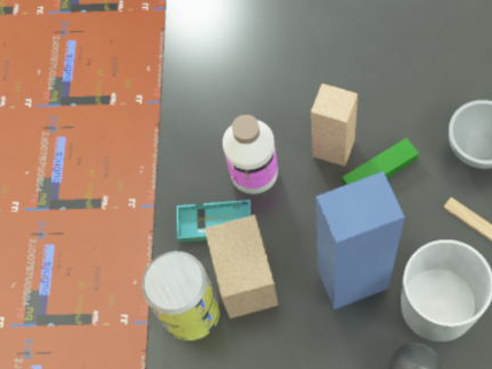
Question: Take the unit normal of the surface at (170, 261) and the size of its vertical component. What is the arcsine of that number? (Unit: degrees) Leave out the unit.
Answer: 89

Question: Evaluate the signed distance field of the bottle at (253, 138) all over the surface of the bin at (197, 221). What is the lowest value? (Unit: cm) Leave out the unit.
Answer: 1.4

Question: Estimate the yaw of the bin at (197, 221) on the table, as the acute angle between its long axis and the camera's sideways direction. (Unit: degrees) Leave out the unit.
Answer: 3

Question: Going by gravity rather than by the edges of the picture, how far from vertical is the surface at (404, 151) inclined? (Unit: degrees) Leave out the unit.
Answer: 90

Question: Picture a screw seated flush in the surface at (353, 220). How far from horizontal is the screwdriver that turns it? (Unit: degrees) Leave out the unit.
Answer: 90

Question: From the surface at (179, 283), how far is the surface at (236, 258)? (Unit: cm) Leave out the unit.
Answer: 7.4

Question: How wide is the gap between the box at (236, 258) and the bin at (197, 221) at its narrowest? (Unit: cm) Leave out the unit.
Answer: 0.8

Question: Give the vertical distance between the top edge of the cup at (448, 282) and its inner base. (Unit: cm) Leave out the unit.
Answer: 8.2

